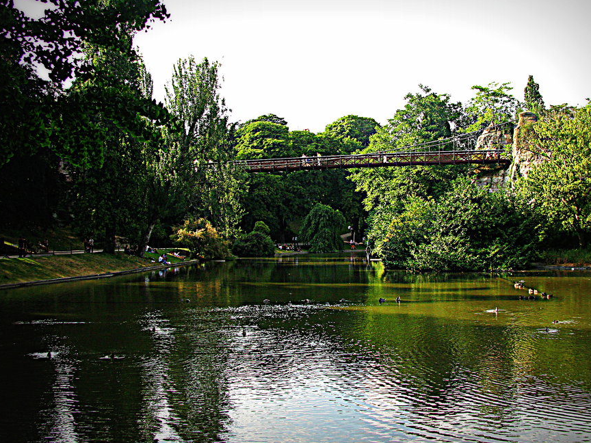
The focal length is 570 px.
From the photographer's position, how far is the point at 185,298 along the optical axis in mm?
20124

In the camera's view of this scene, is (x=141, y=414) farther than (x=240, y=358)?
No

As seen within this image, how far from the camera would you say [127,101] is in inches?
442

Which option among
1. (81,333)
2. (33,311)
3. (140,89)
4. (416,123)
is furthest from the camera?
(416,123)

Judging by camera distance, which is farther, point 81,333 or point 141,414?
point 81,333

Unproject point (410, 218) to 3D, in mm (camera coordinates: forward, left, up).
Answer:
(37585, -7647, 205)

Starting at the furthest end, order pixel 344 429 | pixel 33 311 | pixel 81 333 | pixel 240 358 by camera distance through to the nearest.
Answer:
pixel 33 311
pixel 81 333
pixel 240 358
pixel 344 429

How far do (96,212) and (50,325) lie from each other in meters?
21.5

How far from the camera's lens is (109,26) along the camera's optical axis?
11658mm

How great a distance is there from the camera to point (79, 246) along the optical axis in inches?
1862

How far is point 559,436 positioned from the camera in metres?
5.95

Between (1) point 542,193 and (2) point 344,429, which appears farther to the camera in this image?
(1) point 542,193

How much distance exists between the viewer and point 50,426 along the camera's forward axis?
6.66 m

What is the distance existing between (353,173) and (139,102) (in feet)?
198

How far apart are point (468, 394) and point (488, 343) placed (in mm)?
3801

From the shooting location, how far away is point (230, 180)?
4716cm

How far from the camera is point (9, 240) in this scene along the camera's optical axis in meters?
42.1

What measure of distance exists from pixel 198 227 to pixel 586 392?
4466 cm

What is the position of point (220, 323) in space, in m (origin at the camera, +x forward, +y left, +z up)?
(14.33, 1.85, -2.51)

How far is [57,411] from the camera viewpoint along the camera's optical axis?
23.6 ft

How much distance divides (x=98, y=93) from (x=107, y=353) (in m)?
4.93

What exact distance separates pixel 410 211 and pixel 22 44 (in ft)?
99.6

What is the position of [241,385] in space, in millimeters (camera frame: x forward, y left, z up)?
(8385, 773, -2383)
